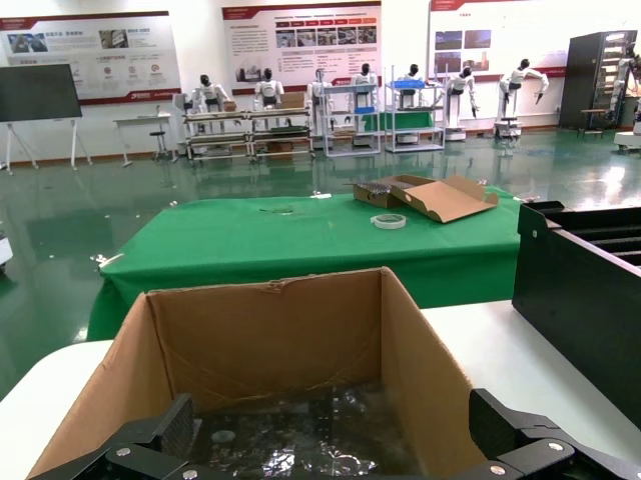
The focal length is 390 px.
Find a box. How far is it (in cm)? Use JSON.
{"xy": [227, 344], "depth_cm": 40.4}
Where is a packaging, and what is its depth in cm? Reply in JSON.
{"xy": [386, 200], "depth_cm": 120.5}
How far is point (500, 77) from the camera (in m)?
6.923
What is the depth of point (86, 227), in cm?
385.9
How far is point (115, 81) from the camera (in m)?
6.252
